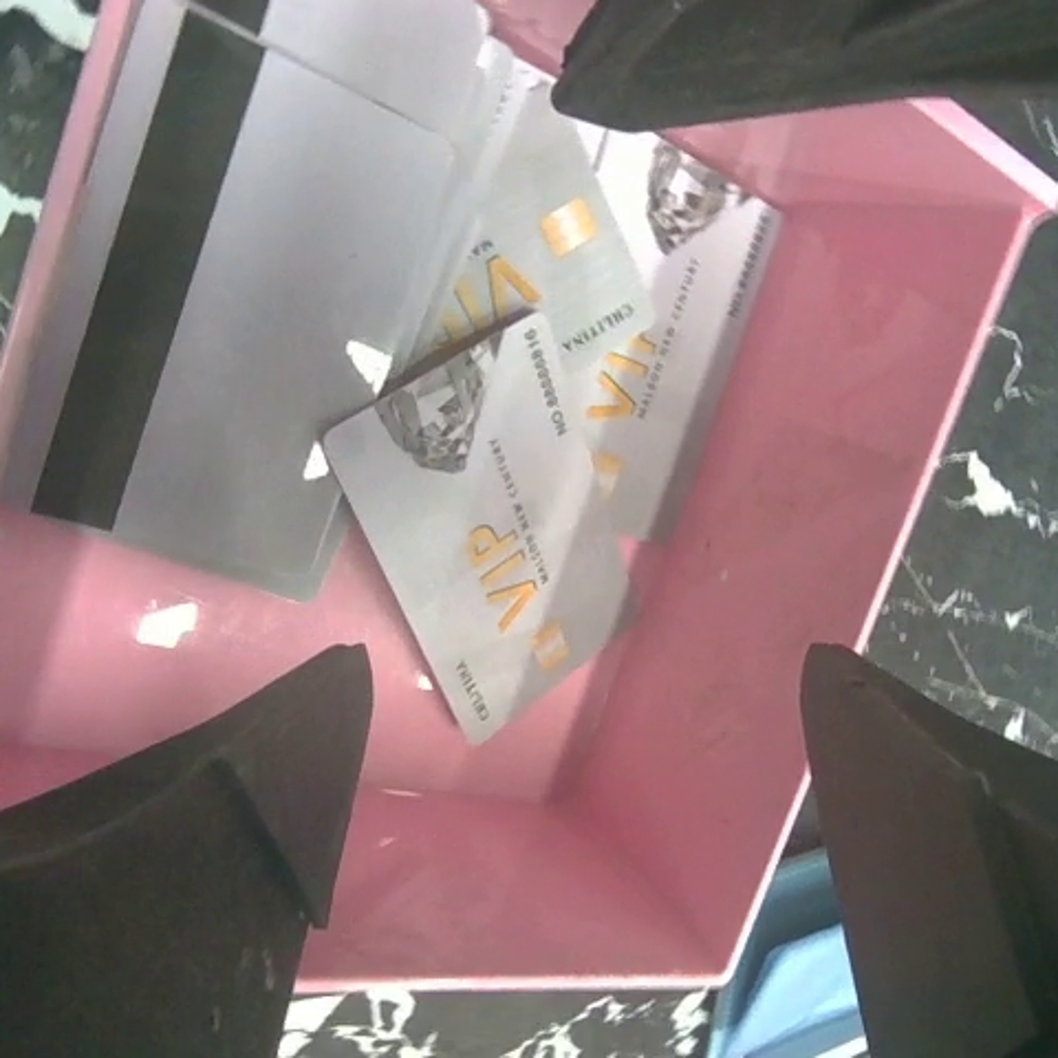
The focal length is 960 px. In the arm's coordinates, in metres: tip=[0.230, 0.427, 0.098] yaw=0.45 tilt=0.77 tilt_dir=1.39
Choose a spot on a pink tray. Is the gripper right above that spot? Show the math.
Pink tray: pixel (558, 858)
Going straight down, the gripper lands at: (417, 559)
Error right in the picture ≈ 0.023 m
Error up in the picture ≈ -0.070 m
Picture right, in the arm's axes = (cos(yaw), sin(yaw)) = (cos(0.45), sin(0.45)) = (0.900, 0.435)
Picture up, in the arm's axes = (-sin(yaw), cos(yaw)) = (-0.435, 0.900)
Move = error right * picture right + error up * picture up = 0.023 * (0.900, 0.435) + (-0.070) * (-0.435, 0.900) = (0.051, -0.053) m
Target = tip + move = (0.230, 0.427) + (0.051, -0.053) = (0.281, 0.374) m
Length of the move = sqrt(0.051^2 + (-0.053)^2) = 0.074 m
Lined up (within 0.02 m)? 0.074 >= 0.02, so no
